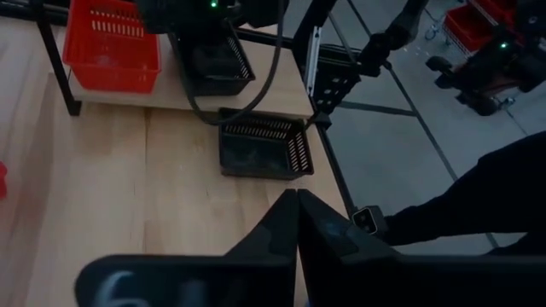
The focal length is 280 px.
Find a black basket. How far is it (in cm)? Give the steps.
Pixel: (264, 146)
Edge pixels: (264, 177), (269, 115)
Size in the image = √((269 − 264)² + (177 − 115)²) = 62 px
Real size ≈ 11.2 cm
Distance = focal length × real size / size in the image = 280 × 11.2 / 62 = 50.6 cm
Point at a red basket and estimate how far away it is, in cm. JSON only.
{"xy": [111, 52], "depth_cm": 46.0}
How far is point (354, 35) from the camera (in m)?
2.773
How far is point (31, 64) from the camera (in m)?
0.430
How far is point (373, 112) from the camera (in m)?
2.229
